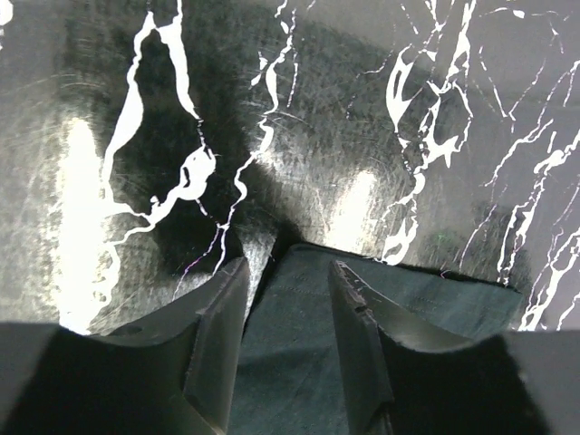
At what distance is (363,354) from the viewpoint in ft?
0.276

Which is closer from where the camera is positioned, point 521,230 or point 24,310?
point 24,310

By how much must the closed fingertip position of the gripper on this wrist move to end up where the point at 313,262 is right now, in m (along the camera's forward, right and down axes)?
(0.015, 0.012, 0.000)

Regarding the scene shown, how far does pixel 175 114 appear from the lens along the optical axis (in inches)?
4.71

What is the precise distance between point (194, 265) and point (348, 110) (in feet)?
0.290

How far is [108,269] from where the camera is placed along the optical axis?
0.133 metres

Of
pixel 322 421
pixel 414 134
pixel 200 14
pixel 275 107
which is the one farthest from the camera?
pixel 322 421

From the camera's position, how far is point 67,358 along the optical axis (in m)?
0.039

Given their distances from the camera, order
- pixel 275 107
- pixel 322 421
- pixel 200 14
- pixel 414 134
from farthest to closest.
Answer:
1. pixel 322 421
2. pixel 414 134
3. pixel 275 107
4. pixel 200 14

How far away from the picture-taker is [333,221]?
160mm

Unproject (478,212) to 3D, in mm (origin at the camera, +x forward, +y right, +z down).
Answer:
(191, 102, -5)

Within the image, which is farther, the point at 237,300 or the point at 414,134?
the point at 414,134

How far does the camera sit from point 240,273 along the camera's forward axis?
0.135 m

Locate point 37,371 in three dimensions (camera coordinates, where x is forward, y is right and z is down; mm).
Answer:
(35, -25, 15)

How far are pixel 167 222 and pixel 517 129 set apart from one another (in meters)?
0.173

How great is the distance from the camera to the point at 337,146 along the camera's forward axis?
5.73 inches

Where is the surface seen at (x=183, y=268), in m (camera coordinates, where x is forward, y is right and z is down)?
(0.143, -0.044, 0.019)

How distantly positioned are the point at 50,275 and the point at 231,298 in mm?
68

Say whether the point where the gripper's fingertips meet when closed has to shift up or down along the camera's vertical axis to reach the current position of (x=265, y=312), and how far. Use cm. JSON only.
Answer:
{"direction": "down", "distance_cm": 2.4}

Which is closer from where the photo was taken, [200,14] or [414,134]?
[200,14]

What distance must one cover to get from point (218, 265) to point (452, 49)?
0.133m

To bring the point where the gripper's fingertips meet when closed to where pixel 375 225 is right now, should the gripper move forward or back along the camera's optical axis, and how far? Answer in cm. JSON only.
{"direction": "forward", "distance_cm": 2.0}

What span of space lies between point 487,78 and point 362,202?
0.079 m

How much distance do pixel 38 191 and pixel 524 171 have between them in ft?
0.733

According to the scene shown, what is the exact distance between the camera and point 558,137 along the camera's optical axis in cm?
18.9

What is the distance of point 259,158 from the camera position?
0.446 ft

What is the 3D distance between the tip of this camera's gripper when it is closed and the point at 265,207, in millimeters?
27
